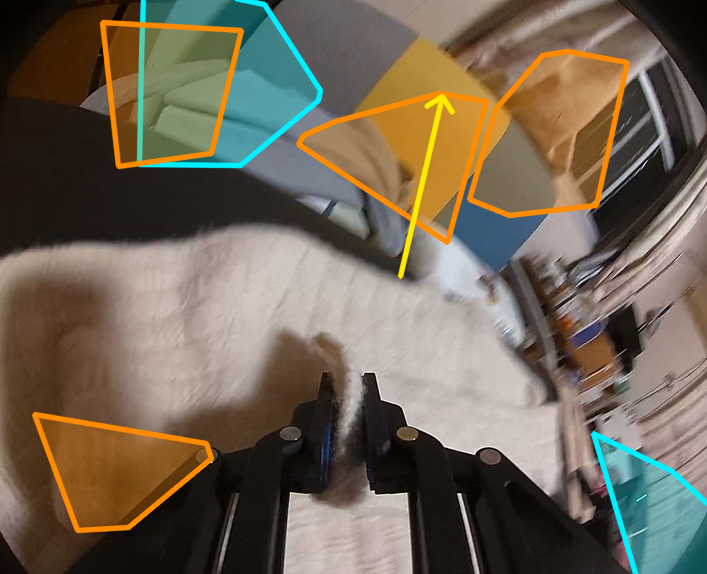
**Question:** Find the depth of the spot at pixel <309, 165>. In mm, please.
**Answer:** 415

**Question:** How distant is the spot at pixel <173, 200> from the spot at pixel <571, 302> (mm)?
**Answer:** 1578

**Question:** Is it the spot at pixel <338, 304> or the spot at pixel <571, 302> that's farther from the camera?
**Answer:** spot at pixel <571, 302>

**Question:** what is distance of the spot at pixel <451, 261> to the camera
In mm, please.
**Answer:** 647

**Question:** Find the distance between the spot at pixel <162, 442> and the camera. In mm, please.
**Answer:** 85

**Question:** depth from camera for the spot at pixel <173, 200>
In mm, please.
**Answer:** 155

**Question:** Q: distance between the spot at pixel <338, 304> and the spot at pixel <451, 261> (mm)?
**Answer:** 553

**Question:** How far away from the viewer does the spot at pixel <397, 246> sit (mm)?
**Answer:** 629

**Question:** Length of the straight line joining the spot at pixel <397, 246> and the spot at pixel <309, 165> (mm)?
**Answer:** 297

